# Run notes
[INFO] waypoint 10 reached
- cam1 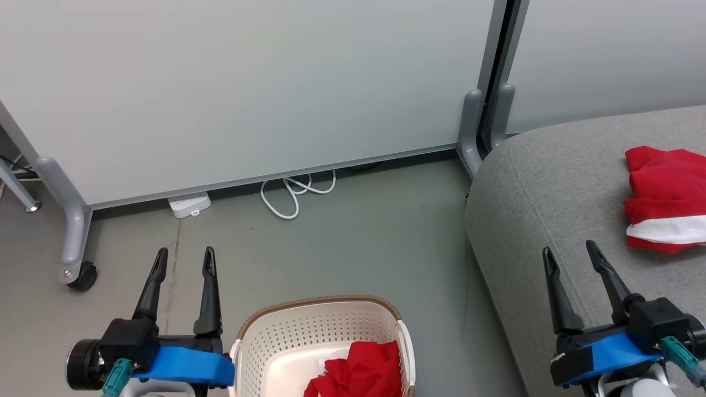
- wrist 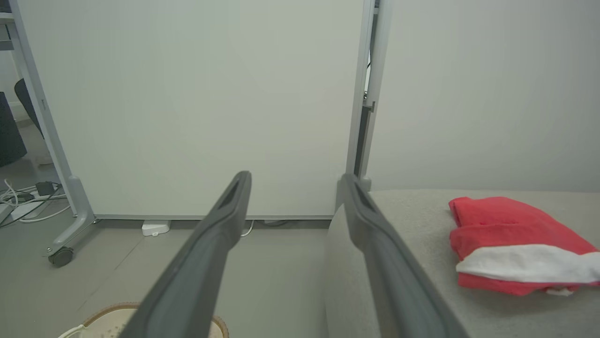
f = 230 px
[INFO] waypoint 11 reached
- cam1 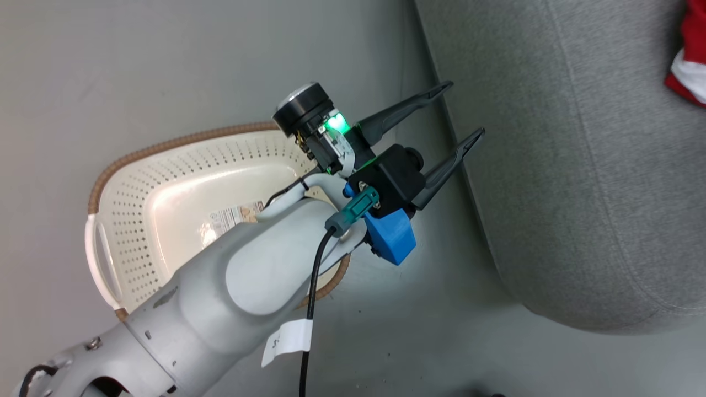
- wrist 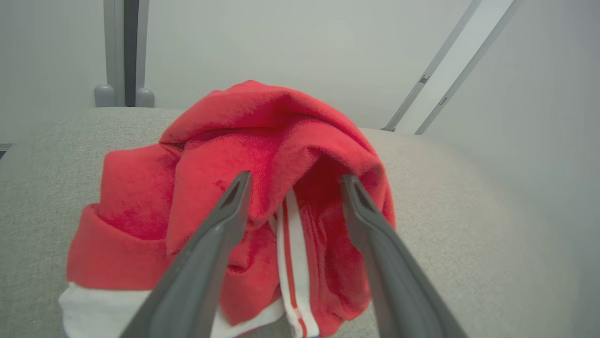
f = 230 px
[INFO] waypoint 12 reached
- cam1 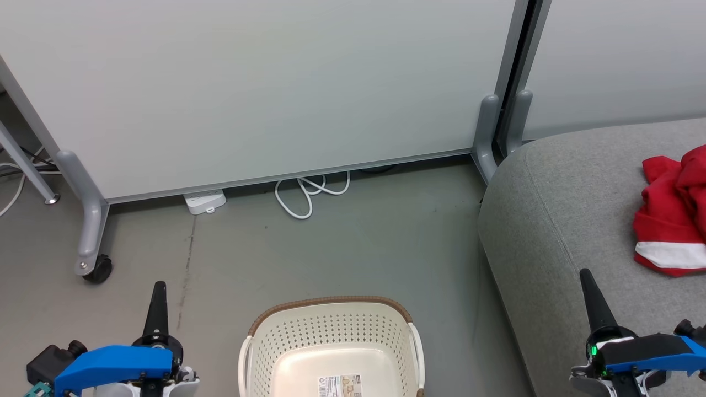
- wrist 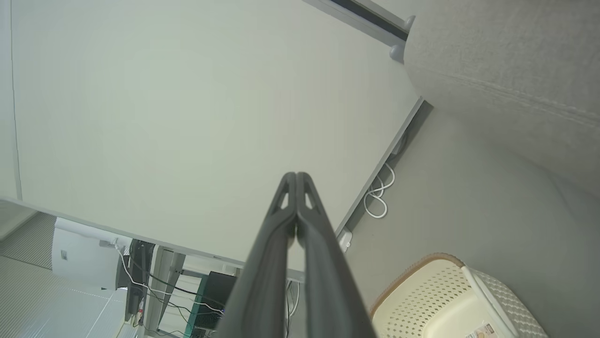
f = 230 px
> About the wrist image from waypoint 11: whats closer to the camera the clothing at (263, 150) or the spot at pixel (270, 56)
The nearer one is the clothing at (263, 150).
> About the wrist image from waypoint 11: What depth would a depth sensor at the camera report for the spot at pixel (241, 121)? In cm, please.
12.4 cm, roughly.
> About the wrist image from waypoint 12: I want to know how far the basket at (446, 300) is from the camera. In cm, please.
Looks like 49.4 cm.
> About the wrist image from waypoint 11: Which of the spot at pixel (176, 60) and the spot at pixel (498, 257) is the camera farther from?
The spot at pixel (176, 60) is further away.
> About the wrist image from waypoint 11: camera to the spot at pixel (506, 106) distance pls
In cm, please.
That's 77.7 cm.
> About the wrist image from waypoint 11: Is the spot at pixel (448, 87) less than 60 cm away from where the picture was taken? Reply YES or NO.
NO
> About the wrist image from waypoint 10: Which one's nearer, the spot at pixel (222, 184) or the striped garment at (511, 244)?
The nearer one is the striped garment at (511, 244).
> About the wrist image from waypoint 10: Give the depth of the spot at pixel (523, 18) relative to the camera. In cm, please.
Roughly 60.5 cm.
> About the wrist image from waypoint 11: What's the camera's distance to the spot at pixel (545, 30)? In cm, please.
The depth is 66.9 cm.
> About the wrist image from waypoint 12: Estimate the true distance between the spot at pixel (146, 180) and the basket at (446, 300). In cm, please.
I'd say 94.8 cm.
